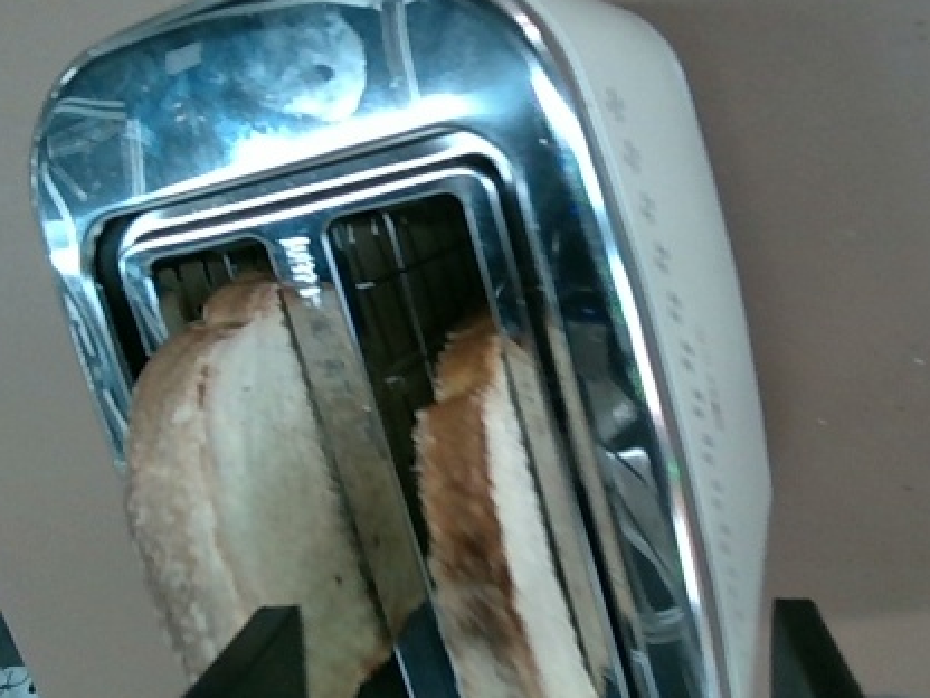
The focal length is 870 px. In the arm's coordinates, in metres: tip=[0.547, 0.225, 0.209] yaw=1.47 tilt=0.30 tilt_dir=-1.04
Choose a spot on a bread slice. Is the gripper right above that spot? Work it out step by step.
Bread slice: pixel (510, 638)
Where the gripper would land: (594, 520)
Error right in the image ≈ -0.009 m
Error up in the image ≈ -0.011 m
Image right, in the arm's axes = (cos(yaw), sin(yaw)) = (cos(1.47), sin(1.47)) = (0.101, 0.995)
Image up, in the arm's axes = (-sin(yaw), cos(yaw)) = (-0.995, 0.101)
Move = error right × image right + error up × image up = -0.009 × (0.101, 0.995) + (-0.011) × (-0.995, 0.101) = (0.010, -0.010) m
Target = tip + move = (0.547, 0.225) + (0.010, -0.010) = (0.557, 0.215) m
Length of the move = √(0.010² + (-0.010)²) = 0.014 m
Lined up (within 0.02 m)? 0.014 < 0.02, so yes
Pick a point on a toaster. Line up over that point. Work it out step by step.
Toaster: pixel (425, 135)
Where the gripper would land: (594, 520)
Error right in the image ≈ -0.035 m
Error up in the image ≈ 0.089 m
Image right, in the arm's axes = (cos(yaw), sin(yaw)) = (cos(1.47), sin(1.47)) = (0.101, 0.995)
Image up, in the arm's axes = (-sin(yaw), cos(yaw)) = (-0.995, 0.101)
Move = error right × image right + error up × image up = -0.035 × (0.101, 0.995) + 0.089 × (-0.995, 0.101) = (-0.092, -0.026) m
Target = tip + move = (0.547, 0.225) + (-0.092, -0.026) = (0.455, 0.199) m
Length of the move = √((-0.092)² + (-0.026)²) = 0.096 m
Already lined up (within 0.02 m)? 0.096 ≥ 0.02, so no
